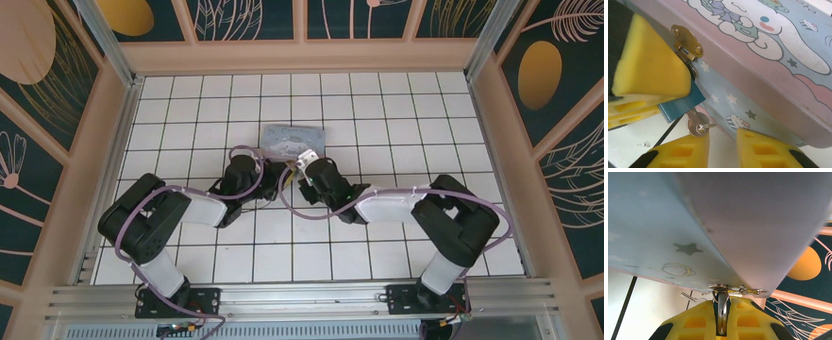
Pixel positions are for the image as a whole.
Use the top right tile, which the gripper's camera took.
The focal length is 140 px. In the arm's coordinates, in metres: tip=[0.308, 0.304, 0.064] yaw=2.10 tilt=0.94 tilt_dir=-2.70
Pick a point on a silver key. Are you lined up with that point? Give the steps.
Silver key: at (696, 123)
Going straight down, the gripper lands at: (717, 142)
Gap right in the picture ~ -0.018 m
Gap up in the picture ~ 0.007 m
Picture right, in the arm's axes = (cos(yaw), sin(yaw)) = (cos(2.10), sin(2.10)) = (-0.505, 0.863)
Picture up, in the arm's axes = (-sin(yaw), cos(yaw)) = (-0.863, -0.505)
Move = gap right * picture right + gap up * picture up = -0.018 * (-0.505, 0.863) + 0.007 * (-0.863, -0.505) = (0.003, -0.019) m
Goal = tip + move = (0.308, 0.304) + (0.003, -0.019) = (0.311, 0.285) m
Distance to move = sqrt(0.003**2 + (-0.019)**2) = 0.019 m
Lined up (within 0.02 m)? 0.019 < 0.02, so yes
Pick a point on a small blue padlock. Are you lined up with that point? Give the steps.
Small blue padlock: at (680, 103)
Going straight down, the gripper lands at: (717, 142)
Gap right in the picture ~ -0.026 m
Gap up in the picture ~ 0.014 m
Picture right, in the arm's axes = (cos(yaw), sin(yaw)) = (cos(2.10), sin(2.10)) = (-0.505, 0.863)
Picture up, in the arm's axes = (-sin(yaw), cos(yaw)) = (-0.863, -0.505)
Move = gap right * picture right + gap up * picture up = -0.026 * (-0.505, 0.863) + 0.014 * (-0.863, -0.505) = (0.001, -0.030) m
Goal = tip + move = (0.308, 0.304) + (0.001, -0.030) = (0.309, 0.274) m
Distance to move = sqrt(0.001**2 + (-0.030)**2) = 0.030 m
Lined up (within 0.02 m)? 0.030 >= 0.02, so no
